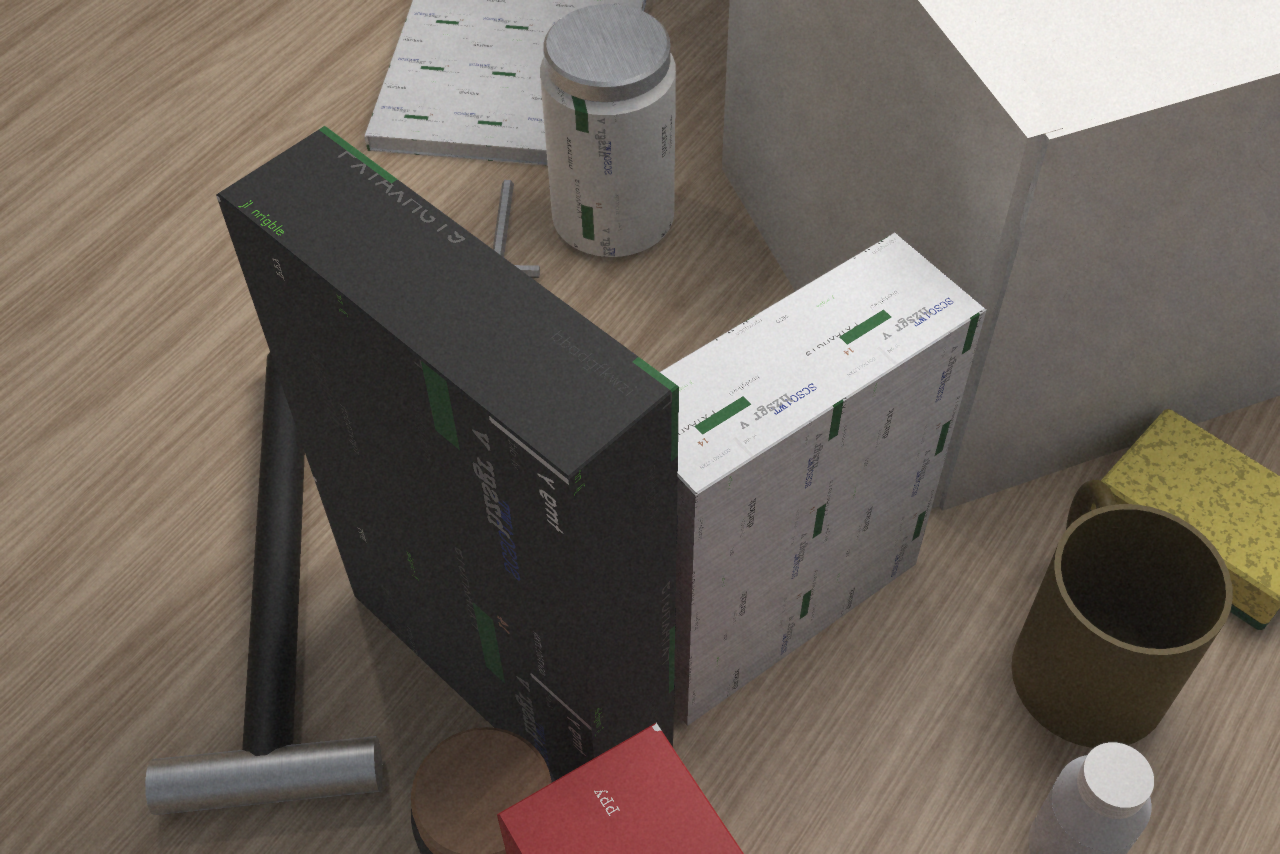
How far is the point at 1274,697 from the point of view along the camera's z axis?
2.427ft

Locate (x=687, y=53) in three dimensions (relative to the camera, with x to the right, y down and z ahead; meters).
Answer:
(0.035, -0.273, 1.048)

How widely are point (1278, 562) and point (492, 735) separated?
42.5 centimetres

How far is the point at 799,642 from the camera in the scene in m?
0.755

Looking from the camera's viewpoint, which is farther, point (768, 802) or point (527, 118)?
point (527, 118)

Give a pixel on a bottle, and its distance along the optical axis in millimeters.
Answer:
(1096, 804), 623 millimeters

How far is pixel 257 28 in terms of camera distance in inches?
42.17

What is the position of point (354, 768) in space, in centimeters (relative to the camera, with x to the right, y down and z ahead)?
(-13.9, 16.6, 69.6)

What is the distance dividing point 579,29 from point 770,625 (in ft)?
1.213

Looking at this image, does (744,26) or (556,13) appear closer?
(744,26)

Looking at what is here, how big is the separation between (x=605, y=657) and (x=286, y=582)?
10.05 inches

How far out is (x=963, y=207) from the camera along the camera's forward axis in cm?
65.8

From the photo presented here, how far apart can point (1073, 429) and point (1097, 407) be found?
18 millimetres

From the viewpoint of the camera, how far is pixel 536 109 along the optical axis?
99.3 centimetres

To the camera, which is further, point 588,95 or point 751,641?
point 588,95

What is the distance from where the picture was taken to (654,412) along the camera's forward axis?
478 mm

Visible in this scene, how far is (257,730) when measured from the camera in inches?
27.88

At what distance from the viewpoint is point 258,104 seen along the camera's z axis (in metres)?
1.021
